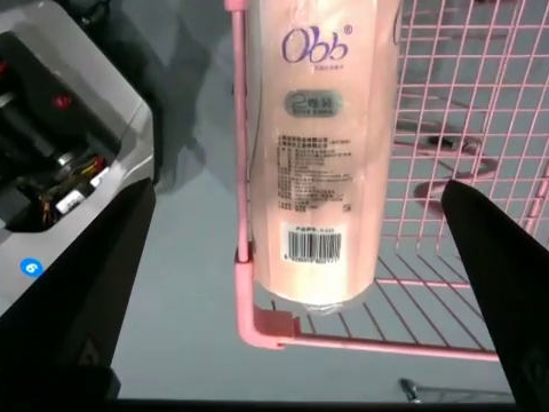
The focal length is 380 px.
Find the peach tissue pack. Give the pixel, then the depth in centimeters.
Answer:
(320,149), 18.8 centimeters

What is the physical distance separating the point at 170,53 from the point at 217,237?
0.445m

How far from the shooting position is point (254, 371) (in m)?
1.241

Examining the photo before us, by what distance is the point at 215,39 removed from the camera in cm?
73.7

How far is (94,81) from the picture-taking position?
0.640 meters

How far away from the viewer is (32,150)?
2.352 feet

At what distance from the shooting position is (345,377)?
127.7 cm

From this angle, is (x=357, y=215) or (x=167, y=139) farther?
(x=167, y=139)

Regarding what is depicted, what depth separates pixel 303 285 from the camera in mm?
225

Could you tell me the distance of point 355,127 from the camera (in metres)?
0.185

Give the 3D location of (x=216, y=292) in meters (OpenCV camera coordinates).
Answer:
(-0.166, 0.242, 1.059)

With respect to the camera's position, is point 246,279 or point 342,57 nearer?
point 342,57

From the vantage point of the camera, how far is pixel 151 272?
1.014 metres

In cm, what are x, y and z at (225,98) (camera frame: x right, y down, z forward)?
(-10.5, -22.5, 79.3)

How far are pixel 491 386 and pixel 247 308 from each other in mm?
1412

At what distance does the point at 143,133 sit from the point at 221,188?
0.820ft

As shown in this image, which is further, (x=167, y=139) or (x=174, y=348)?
(x=174, y=348)

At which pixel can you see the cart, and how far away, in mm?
(257, 326), 295 mm

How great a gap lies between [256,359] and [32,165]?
857 mm
